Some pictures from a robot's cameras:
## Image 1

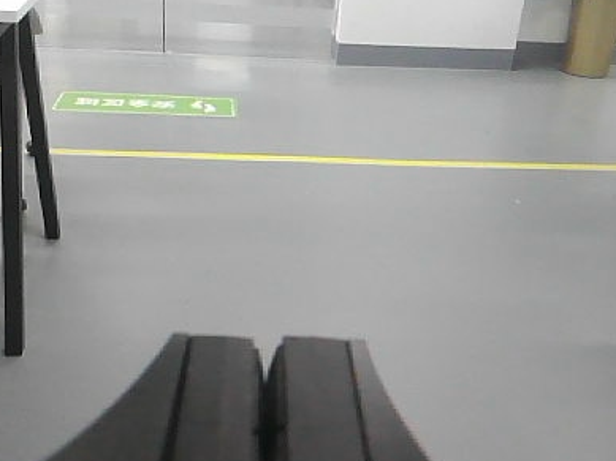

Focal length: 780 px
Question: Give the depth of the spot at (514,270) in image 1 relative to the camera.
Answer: About 7.2 ft.

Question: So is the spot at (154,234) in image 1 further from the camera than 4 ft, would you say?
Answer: Yep.

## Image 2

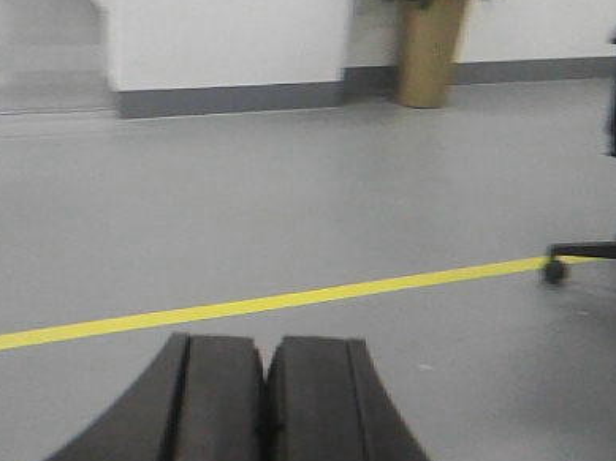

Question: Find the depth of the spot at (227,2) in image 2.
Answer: About 10.0 ft.

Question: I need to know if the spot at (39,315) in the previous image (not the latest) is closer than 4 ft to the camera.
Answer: Nope.

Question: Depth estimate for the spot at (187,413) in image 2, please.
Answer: About 0.4 ft.

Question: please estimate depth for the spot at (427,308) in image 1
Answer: About 6.4 ft.

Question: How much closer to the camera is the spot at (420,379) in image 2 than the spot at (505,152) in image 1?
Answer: 4.6 ft.

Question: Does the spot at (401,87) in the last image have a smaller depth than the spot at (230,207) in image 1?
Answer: Nope.

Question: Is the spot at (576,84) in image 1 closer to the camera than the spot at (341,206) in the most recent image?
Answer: Nope.

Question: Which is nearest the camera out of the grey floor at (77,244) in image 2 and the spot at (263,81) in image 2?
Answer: The grey floor at (77,244) in image 2.

